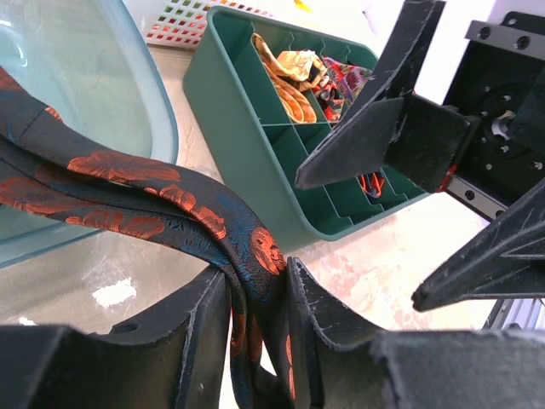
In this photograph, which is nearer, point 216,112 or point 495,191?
point 495,191

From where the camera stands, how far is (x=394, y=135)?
0.212 m

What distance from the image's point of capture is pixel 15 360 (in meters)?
0.031

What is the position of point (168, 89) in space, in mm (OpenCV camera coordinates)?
(-112, -120, 336)

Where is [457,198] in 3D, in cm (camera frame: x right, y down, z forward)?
(10.9, -0.5, 19.9)

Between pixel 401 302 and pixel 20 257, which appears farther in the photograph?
pixel 401 302

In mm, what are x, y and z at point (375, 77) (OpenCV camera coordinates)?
(56, -75, 190)

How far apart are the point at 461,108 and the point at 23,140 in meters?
0.222

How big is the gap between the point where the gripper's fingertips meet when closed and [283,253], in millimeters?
160

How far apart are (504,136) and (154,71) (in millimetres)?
222

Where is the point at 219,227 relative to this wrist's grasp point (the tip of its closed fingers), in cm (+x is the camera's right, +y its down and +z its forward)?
(-1.4, -1.7, -2.1)

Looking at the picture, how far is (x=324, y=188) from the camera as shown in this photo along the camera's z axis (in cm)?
31.1

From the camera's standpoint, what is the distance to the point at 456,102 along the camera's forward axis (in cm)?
19.2

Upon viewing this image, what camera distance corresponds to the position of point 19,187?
0.438 feet

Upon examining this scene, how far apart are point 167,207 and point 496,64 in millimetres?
178

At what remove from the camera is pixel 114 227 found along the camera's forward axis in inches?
4.97

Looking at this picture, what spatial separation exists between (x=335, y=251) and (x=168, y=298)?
0.313m

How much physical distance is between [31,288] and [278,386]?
170 millimetres

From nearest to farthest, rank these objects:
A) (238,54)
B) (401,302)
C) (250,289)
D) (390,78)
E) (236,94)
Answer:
(250,289) < (390,78) < (236,94) < (238,54) < (401,302)

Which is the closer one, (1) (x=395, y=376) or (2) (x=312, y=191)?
(1) (x=395, y=376)

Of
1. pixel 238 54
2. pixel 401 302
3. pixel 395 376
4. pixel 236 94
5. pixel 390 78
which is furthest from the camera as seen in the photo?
pixel 401 302

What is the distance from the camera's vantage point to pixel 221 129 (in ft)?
1.007

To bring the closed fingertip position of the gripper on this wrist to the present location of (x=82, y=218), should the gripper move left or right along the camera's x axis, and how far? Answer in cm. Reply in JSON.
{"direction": "left", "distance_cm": 6.8}

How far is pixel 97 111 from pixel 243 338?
0.802 feet

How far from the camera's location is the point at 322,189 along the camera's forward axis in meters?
0.312

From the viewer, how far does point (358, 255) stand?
411mm

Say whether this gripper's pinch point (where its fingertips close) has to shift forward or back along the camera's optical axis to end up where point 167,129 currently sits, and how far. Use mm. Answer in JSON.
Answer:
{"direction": "forward", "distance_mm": 71}
